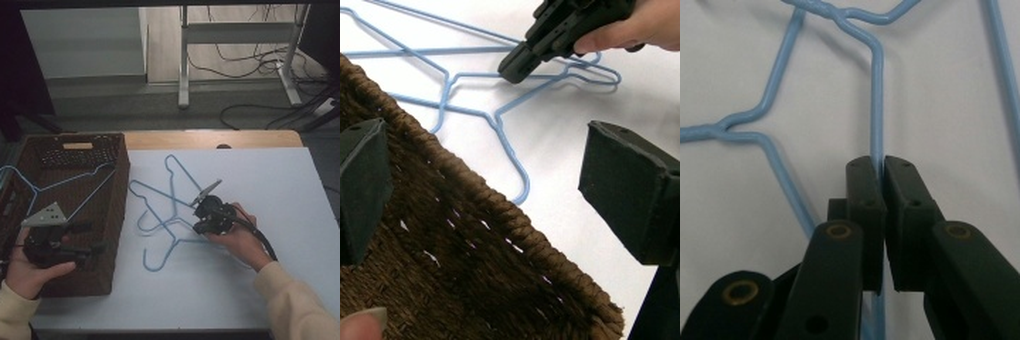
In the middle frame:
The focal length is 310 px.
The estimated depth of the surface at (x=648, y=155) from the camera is 89 millimeters.
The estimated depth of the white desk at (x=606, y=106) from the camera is 380 millimeters.
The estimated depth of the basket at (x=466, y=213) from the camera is 134 millimeters.
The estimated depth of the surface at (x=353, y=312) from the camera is 178 millimeters.
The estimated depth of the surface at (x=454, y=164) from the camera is 122 millimeters.
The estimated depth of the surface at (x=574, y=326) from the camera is 120 millimeters.
